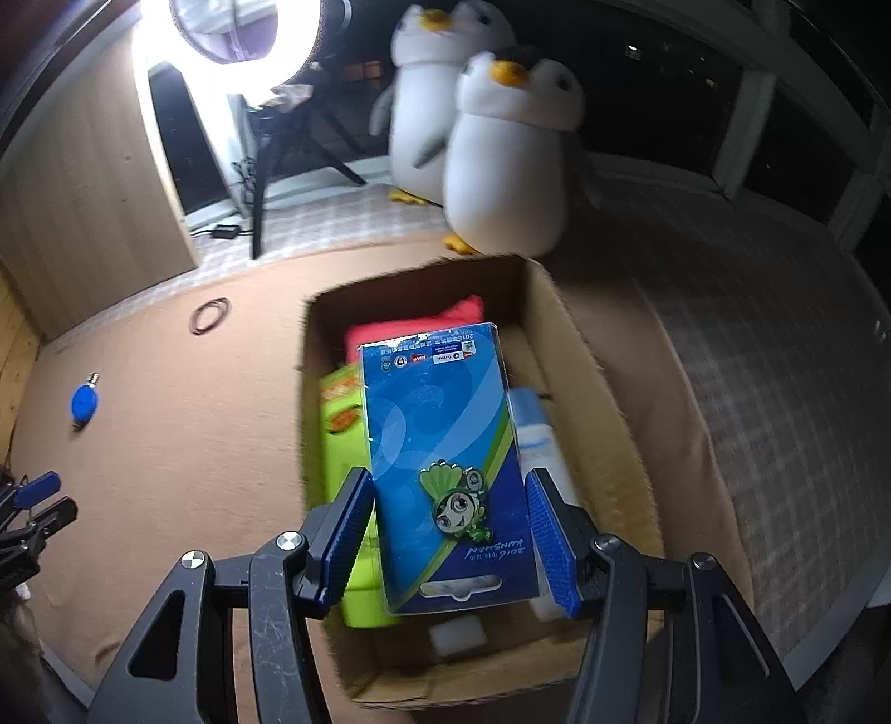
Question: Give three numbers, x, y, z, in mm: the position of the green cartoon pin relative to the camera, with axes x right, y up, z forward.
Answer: (4, -36, 113)

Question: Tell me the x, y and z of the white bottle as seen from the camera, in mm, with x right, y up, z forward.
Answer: (53, -32, 197)

